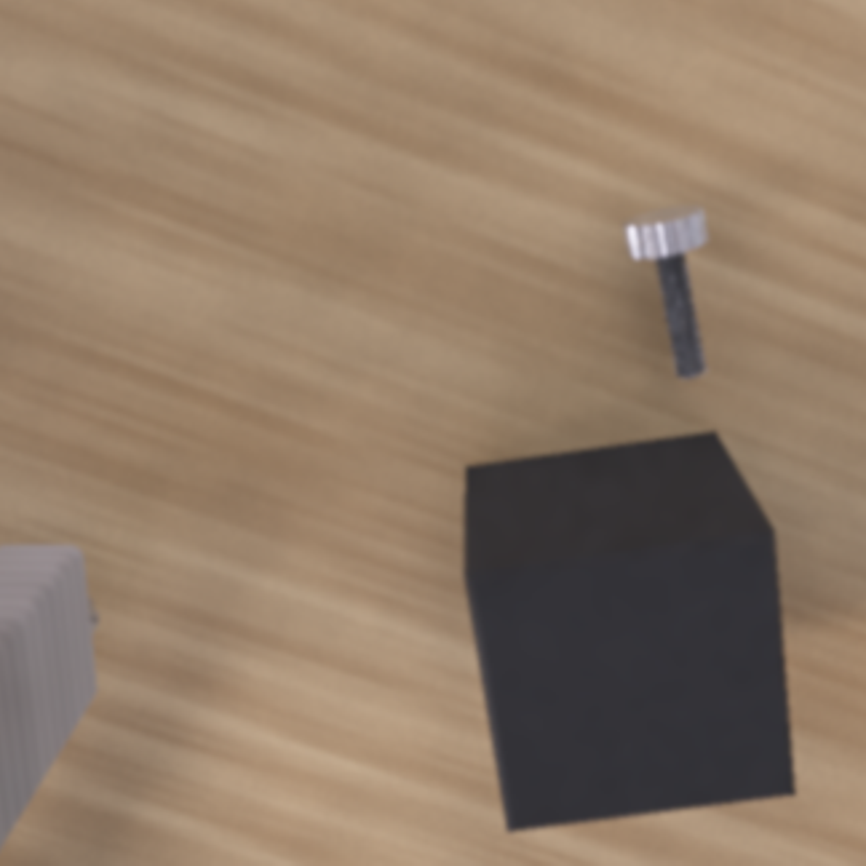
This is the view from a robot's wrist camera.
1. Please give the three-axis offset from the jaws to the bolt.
Approximately 22 mm right, 35 mm up and 20 mm forward.
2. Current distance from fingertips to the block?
Distance is 16 mm.
